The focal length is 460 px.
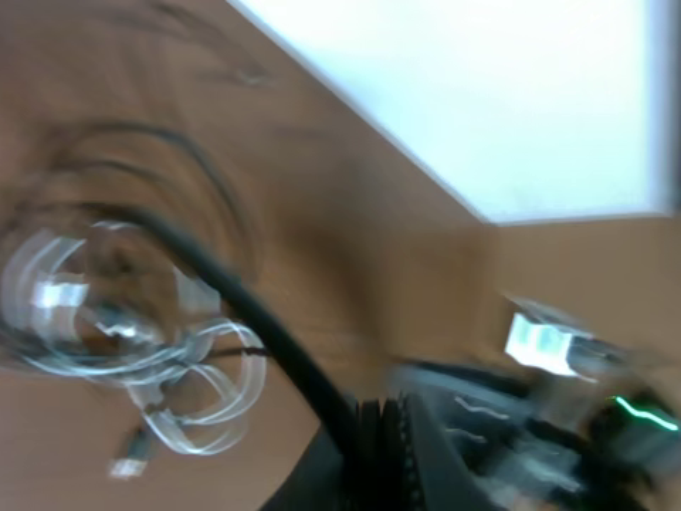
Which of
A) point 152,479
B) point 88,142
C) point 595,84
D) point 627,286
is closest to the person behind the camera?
point 88,142

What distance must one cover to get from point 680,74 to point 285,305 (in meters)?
0.513

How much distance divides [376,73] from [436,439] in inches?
21.35

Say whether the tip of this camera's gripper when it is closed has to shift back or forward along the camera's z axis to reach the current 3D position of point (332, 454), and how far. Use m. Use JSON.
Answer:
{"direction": "back", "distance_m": 0.027}

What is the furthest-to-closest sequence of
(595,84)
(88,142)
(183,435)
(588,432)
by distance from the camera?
(595,84) > (183,435) > (88,142) > (588,432)

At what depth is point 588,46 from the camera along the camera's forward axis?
46.1 cm

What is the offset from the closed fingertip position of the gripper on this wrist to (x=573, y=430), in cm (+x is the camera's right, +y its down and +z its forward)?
(16.8, 9.8, 23.6)

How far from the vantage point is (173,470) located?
401 mm

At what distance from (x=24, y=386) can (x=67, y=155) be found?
0.519ft

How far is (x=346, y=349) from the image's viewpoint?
60.6 centimetres

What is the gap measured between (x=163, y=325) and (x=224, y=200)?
0.129m

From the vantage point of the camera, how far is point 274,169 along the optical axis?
507 millimetres

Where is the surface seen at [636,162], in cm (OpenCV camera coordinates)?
(47.2, -14.9, 69.4)

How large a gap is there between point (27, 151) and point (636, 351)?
951mm

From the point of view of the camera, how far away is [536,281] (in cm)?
96.0

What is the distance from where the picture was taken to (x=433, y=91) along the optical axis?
1.888 ft

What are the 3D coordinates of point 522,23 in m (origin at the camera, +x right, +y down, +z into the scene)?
(0.181, -0.231, 0.442)

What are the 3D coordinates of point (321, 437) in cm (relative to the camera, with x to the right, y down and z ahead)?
(-0.3, 2.9, 7.3)

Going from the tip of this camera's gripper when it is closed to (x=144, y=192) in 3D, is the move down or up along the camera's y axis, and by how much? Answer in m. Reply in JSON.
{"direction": "up", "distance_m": 0.085}

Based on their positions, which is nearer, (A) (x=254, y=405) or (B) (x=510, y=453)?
(B) (x=510, y=453)

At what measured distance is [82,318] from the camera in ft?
1.134

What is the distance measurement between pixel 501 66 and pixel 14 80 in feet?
1.475

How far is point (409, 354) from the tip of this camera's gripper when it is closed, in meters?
0.673

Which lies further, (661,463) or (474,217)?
(474,217)

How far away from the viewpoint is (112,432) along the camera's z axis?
360 mm

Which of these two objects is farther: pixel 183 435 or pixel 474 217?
pixel 474 217

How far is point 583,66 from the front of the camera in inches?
19.34
